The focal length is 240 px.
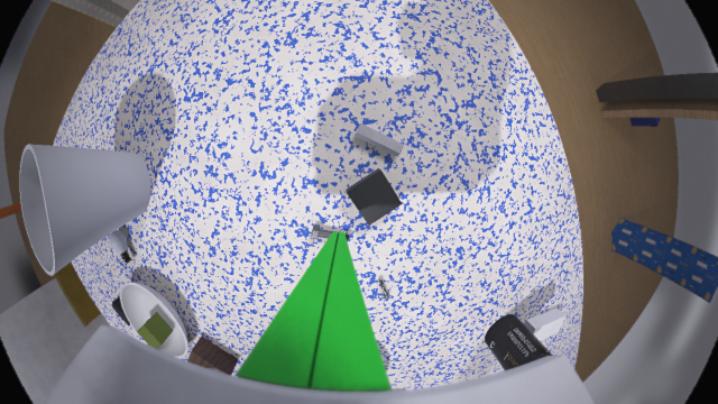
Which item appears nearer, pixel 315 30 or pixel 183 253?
pixel 315 30

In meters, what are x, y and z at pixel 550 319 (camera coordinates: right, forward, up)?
(0.234, 0.200, -0.143)

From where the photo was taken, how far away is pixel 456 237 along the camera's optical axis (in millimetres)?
182

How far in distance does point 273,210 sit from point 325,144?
0.062 meters

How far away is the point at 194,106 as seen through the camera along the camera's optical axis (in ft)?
0.484

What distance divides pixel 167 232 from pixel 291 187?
5.16 inches

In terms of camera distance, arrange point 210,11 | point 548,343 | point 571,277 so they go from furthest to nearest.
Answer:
1. point 548,343
2. point 571,277
3. point 210,11

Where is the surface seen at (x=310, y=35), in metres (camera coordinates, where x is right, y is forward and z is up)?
(-0.036, 0.143, 0.123)

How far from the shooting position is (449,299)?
0.638 ft

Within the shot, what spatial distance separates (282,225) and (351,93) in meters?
0.108

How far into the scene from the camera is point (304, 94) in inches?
6.03

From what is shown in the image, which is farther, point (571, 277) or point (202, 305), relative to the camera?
point (571, 277)

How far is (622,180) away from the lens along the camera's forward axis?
3.393 ft

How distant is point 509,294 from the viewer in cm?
20.0

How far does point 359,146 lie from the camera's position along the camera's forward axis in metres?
0.163

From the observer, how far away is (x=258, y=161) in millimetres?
161

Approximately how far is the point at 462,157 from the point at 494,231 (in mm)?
72
